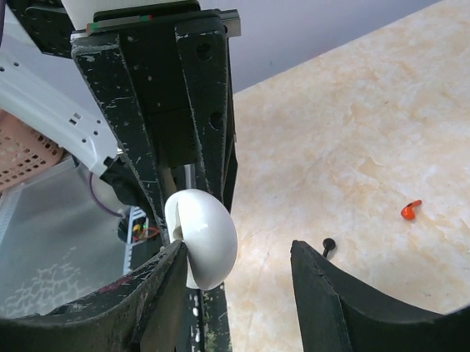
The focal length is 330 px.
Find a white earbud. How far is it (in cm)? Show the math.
Pixel: (198, 220)
Edge pixels: (186, 190), (220, 282)
Size in the image = √((220 − 186)² + (282 − 190)²) = 98 px
Physical size ≈ 4.7 cm
Depth = focal length × physical size / size in the image = 330 × 4.7 / 98 = 15.8 cm
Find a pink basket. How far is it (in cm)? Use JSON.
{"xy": [17, 153], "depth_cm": 76.2}
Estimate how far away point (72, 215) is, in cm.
66.6
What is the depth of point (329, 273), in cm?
10.3
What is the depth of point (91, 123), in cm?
43.1
